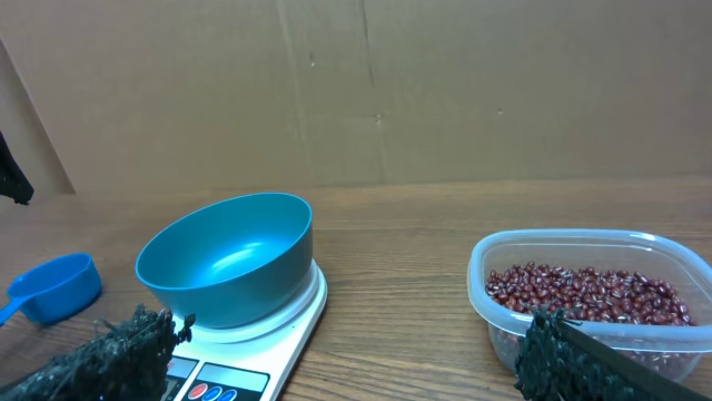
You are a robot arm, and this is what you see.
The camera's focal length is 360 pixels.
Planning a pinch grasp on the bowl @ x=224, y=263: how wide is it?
0.138 m
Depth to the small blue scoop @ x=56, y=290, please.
0.415 m
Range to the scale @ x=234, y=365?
0.304 m
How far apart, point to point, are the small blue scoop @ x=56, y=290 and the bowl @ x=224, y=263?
0.201 m
